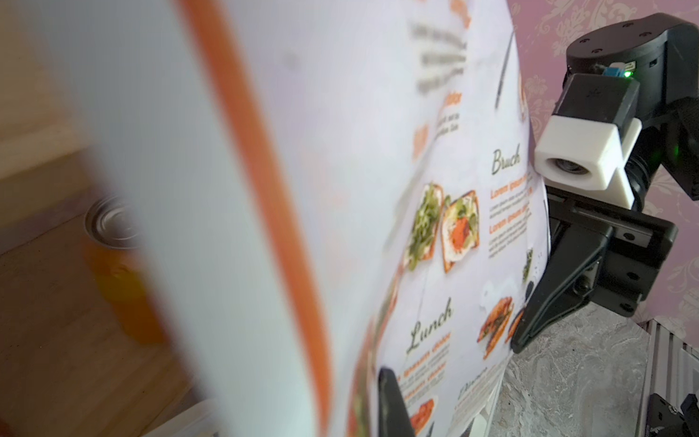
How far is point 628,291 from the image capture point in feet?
0.646

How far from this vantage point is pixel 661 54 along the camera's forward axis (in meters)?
0.181

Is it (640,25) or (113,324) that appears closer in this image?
(640,25)

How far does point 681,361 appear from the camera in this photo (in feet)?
2.149

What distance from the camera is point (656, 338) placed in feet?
2.243

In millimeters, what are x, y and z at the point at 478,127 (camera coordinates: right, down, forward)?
(48, -32, 113)

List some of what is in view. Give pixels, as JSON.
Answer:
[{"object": "pale menu", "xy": [232, 172]}]

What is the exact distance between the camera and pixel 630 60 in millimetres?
183

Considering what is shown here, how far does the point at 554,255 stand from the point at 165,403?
29.5 centimetres

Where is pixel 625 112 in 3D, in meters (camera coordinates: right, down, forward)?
(0.130, -0.047, 0.135)

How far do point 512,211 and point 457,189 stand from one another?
5.0 centimetres

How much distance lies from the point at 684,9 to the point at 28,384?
0.991m

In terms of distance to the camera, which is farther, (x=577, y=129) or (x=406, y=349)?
(x=577, y=129)

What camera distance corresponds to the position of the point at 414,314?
113 millimetres

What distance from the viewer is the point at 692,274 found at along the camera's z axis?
638 mm

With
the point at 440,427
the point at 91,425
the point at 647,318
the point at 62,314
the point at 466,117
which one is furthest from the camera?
the point at 647,318

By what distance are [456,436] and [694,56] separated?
0.266 m

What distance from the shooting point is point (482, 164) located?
0.123 meters
